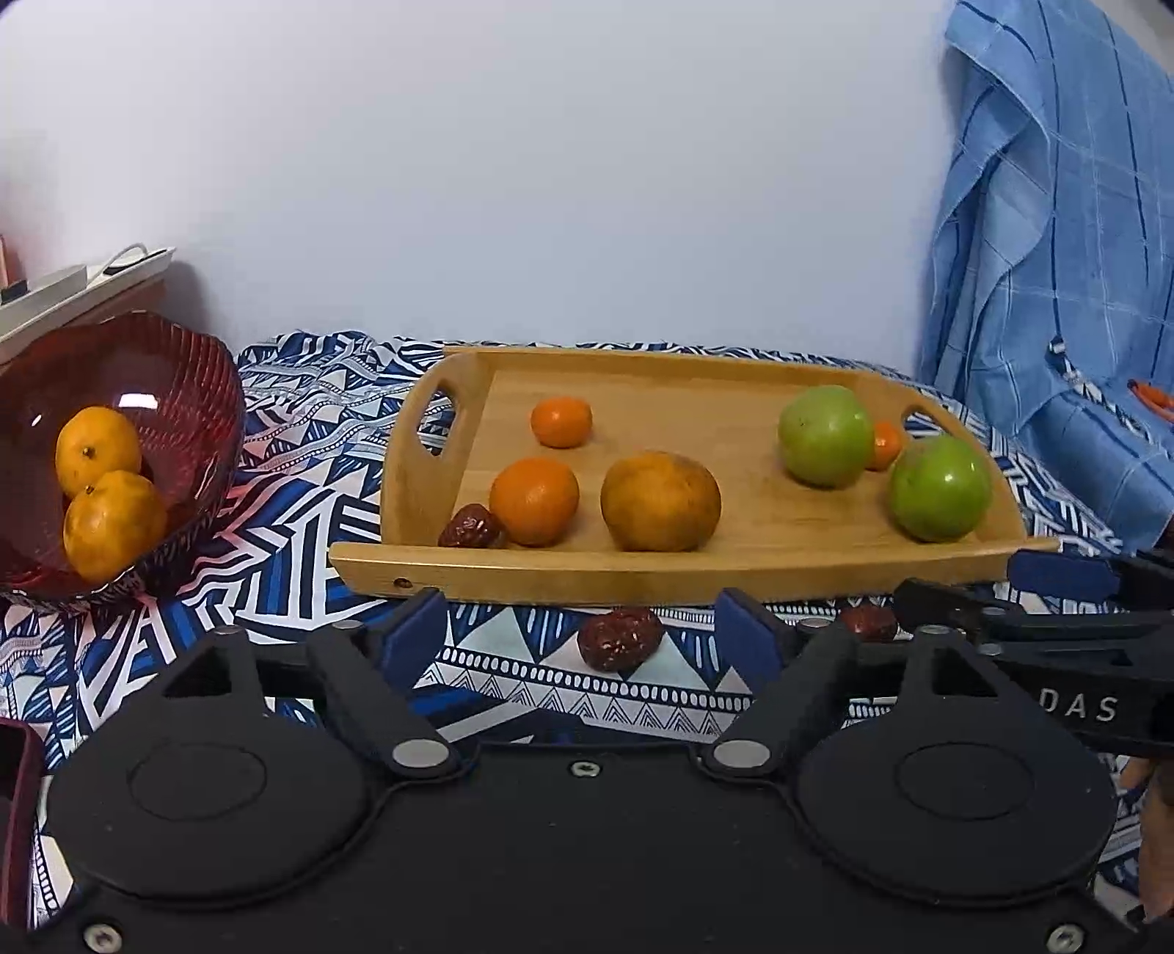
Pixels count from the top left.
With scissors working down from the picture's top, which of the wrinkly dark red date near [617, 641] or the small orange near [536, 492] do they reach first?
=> The small orange.
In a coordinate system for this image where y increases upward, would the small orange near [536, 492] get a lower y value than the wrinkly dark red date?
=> No.
